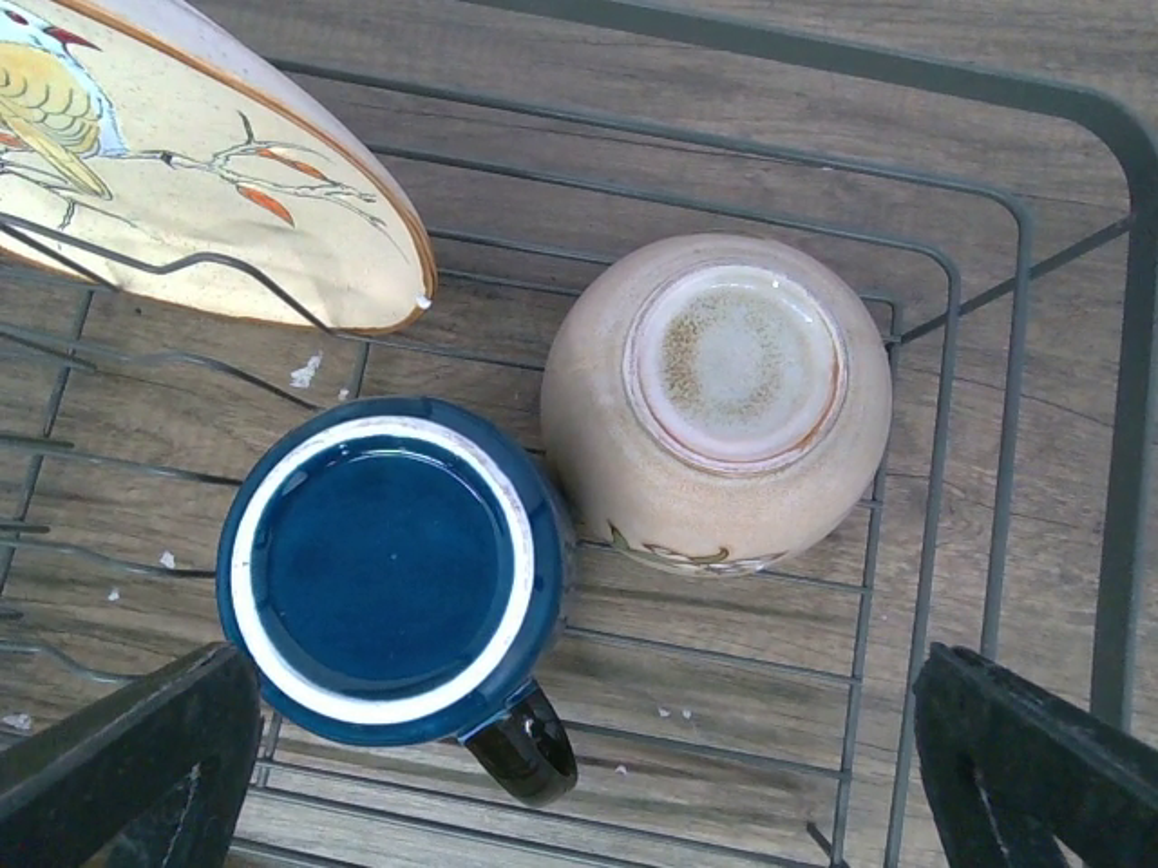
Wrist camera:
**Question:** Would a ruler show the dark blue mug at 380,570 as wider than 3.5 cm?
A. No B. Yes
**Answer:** B

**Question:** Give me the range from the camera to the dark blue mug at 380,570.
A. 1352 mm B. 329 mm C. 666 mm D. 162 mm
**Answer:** D

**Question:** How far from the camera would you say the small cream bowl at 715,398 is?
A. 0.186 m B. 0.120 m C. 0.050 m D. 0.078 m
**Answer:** A

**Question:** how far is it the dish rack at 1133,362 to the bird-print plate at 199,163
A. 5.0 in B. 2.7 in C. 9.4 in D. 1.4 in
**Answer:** C

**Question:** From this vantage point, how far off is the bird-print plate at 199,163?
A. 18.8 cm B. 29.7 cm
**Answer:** A

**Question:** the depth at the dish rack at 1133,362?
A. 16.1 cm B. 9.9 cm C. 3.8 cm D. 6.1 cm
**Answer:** A

